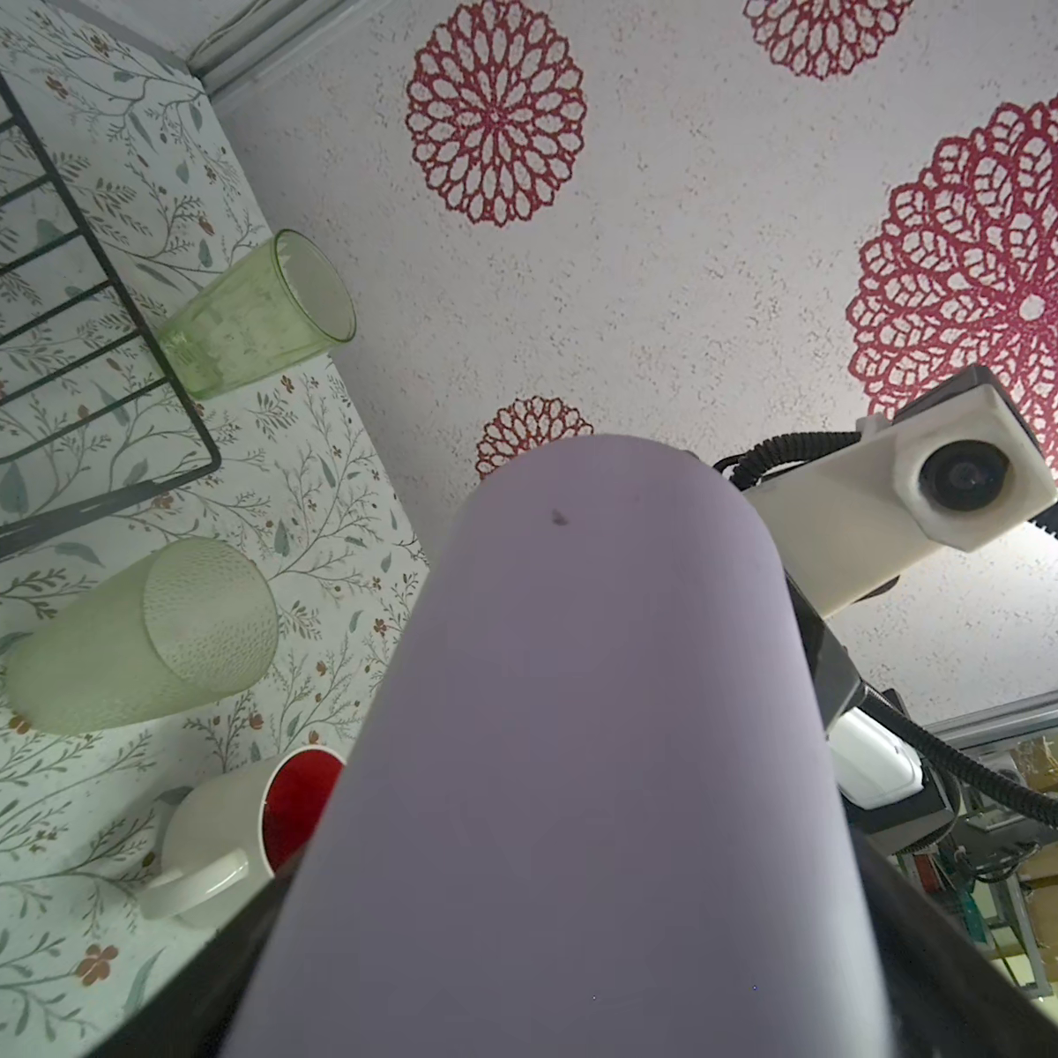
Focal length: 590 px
Input: Hit the frosted tumbler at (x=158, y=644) sideways toward the nearest side edge of the frame. Which way is that, right or left?
Output: Left
Input: To tow the frosted tumbler closer to the centre of the photo, which side of it should the rope be tied to, right or left?
Output: Right
